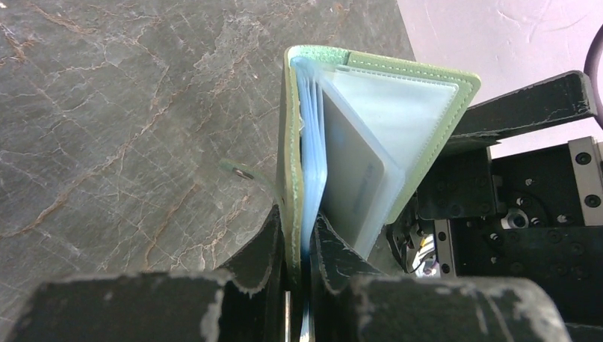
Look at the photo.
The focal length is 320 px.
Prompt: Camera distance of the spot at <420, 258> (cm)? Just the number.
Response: 48.2

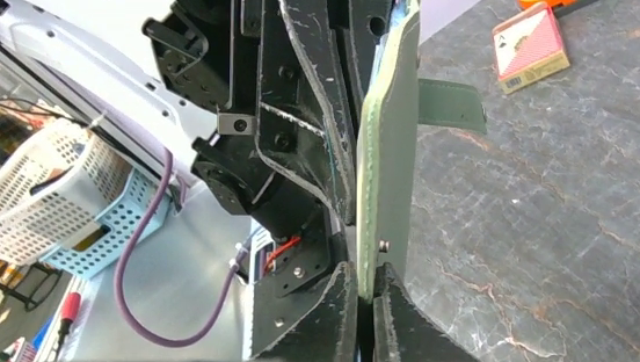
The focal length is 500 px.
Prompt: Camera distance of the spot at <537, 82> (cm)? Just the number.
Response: 47.4

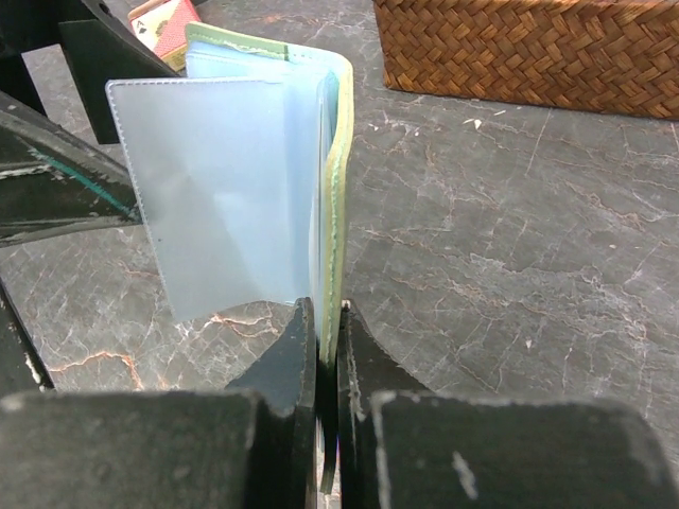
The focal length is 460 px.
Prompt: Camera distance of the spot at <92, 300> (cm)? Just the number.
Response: 32.9

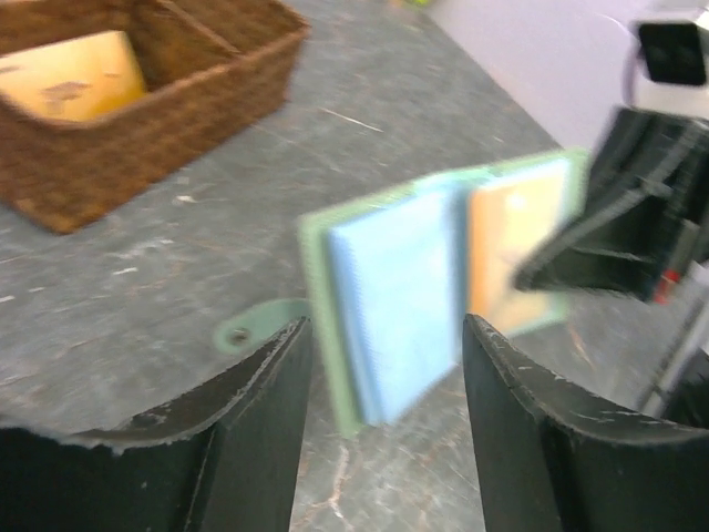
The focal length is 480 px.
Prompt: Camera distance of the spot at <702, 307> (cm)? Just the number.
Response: 58.1

